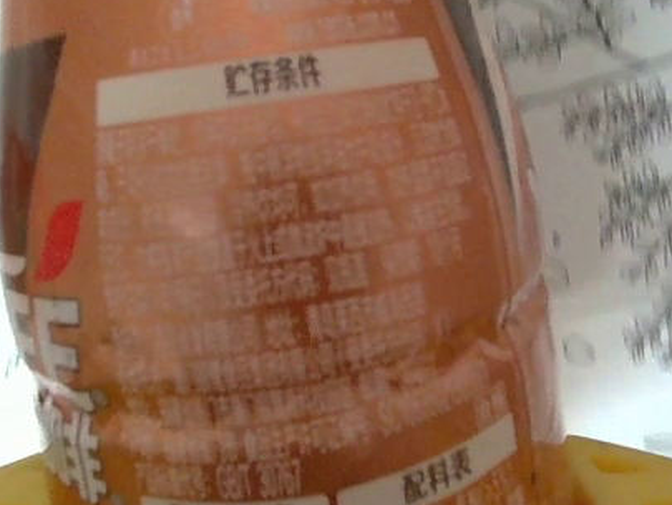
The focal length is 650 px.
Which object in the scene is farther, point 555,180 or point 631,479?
point 555,180

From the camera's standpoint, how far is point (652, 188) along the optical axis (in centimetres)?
11.1

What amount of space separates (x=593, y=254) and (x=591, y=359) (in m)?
0.019

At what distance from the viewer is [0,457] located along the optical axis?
116mm

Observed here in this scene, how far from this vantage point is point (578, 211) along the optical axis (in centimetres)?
11.1

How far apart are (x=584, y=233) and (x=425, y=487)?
0.224ft

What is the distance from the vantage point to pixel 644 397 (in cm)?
12.0

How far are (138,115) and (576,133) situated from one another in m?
0.078

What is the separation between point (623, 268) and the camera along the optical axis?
11.4 cm

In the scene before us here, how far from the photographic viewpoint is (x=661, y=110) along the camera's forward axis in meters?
0.107

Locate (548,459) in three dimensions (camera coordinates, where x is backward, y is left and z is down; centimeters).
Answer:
(-6.9, -2.2, 2.2)

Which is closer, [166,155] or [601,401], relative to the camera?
[166,155]

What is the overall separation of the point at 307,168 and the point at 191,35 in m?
0.016

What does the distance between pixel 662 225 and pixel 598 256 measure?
0.041ft

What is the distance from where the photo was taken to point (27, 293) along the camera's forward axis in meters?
0.061

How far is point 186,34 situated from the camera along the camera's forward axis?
56 mm

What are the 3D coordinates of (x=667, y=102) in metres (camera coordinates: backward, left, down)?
(-0.107, -0.056, -0.025)

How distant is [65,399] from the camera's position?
0.198 feet

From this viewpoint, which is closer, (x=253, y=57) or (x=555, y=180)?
(x=253, y=57)

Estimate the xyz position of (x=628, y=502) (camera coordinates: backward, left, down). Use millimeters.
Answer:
(-70, -31, 26)

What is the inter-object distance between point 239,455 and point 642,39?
0.093m
